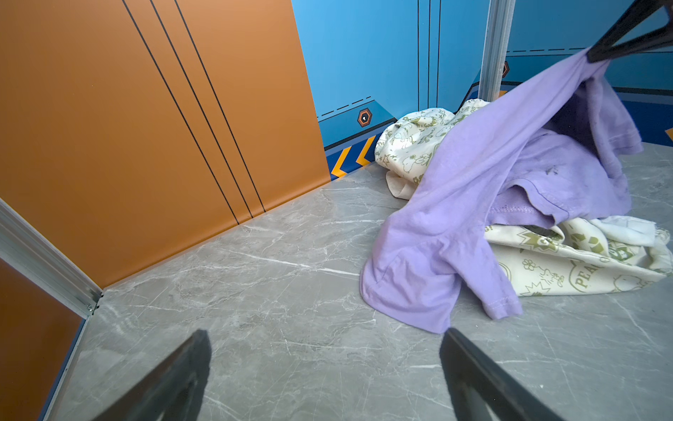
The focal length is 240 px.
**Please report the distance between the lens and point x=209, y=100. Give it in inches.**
Approximately 18.4 in.

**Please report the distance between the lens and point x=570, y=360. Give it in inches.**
Approximately 10.3 in.

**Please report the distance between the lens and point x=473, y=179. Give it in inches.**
Approximately 12.5 in.

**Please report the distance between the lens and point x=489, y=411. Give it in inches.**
Approximately 3.2 in.

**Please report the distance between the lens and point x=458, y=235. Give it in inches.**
Approximately 12.6 in.

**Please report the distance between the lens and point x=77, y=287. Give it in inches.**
Approximately 18.9 in.

